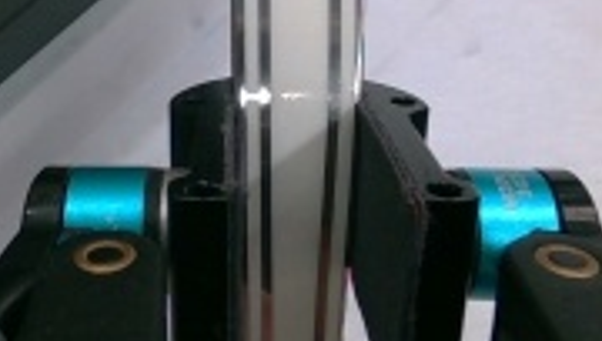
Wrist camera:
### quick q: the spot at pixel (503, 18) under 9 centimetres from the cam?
No.

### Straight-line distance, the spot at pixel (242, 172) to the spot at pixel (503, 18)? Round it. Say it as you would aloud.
Thirteen centimetres.

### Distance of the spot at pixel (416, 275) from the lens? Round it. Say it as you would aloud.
Eight centimetres.

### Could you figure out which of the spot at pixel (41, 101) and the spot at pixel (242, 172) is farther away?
The spot at pixel (41, 101).

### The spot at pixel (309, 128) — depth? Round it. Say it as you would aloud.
Nine centimetres.

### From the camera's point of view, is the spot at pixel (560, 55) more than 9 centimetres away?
Yes.

